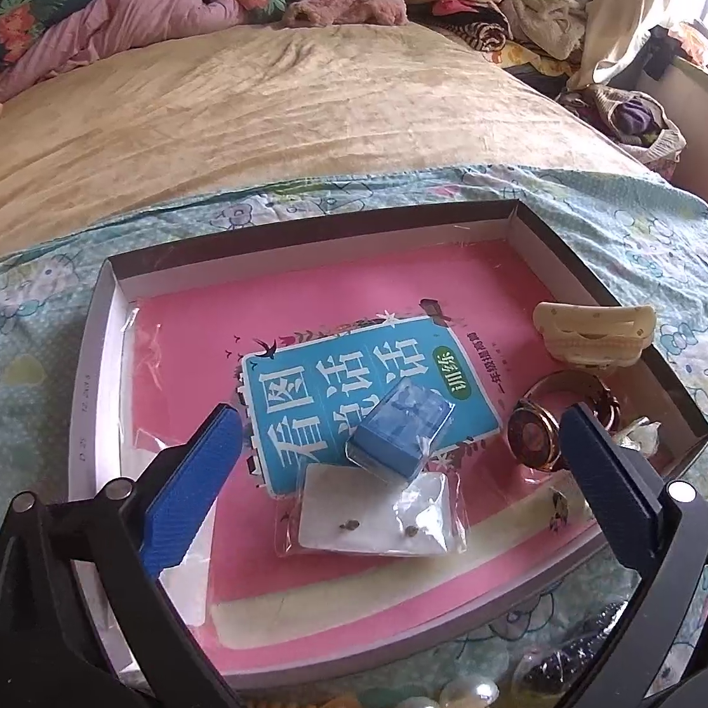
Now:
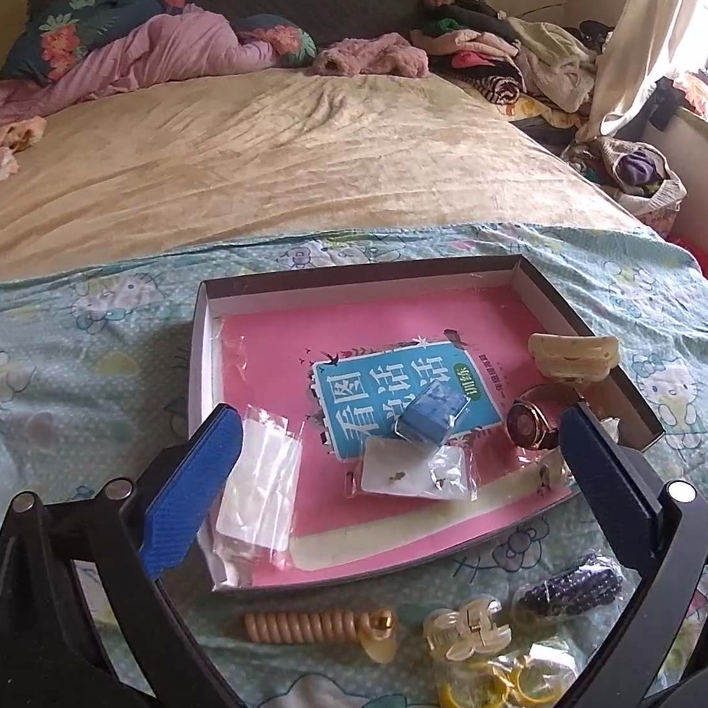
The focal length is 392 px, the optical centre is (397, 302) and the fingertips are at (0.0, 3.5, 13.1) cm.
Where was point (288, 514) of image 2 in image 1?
[207, 572]
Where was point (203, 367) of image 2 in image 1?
[103, 370]
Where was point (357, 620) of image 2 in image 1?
out of view
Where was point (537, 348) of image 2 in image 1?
[547, 322]
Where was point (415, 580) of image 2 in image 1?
[380, 663]
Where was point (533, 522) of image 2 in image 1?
[545, 579]
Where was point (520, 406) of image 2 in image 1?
[526, 412]
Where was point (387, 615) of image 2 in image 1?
out of view
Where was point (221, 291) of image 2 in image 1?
[132, 267]
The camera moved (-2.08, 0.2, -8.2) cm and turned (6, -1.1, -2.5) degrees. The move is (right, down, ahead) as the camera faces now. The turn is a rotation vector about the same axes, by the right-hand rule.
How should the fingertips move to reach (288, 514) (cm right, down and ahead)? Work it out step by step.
Same point in image 1: (207, 572)
Lens distortion: too large to triangulate
Depth by eye ~ 18.2 cm
Right of the camera ~ -5.9 cm
Down from the camera ~ 11.4 cm
Offset = (right, down, depth) - fingertips = (-5.9, 11.4, 18.2) - (0.0, 3.5, 13.1) = (-5.9, 7.9, 5.1) cm
Between the fingers? no
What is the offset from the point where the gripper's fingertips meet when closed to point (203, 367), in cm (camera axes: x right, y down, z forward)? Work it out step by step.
Same point in image 1: (103, 370)
Lens distortion: too large to triangulate
Depth by eye ~ 23.8 cm
Right of the camera ~ -13.1 cm
Down from the camera ~ 4.4 cm
Offset = (right, down, depth) - fingertips = (-13.1, 4.4, 23.8) - (0.0, 3.5, 13.1) = (-13.1, 0.9, 10.7) cm
Between the fingers? no
